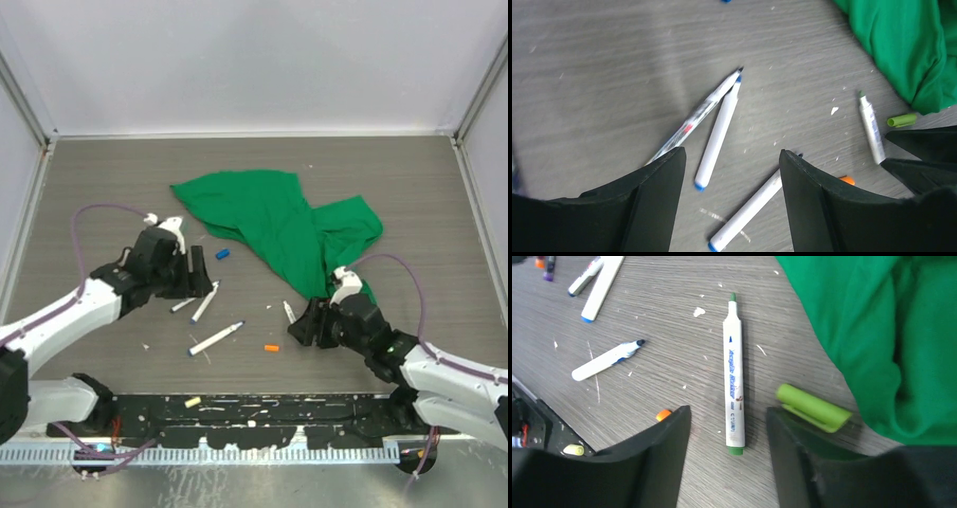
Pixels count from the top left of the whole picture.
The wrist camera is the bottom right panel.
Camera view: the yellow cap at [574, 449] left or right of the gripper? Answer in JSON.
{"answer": "left"}
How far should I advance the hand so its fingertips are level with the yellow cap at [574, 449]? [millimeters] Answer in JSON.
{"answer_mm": 42}
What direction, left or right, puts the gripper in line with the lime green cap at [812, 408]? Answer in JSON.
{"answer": "right"}
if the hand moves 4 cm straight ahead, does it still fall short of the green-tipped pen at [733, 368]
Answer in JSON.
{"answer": false}
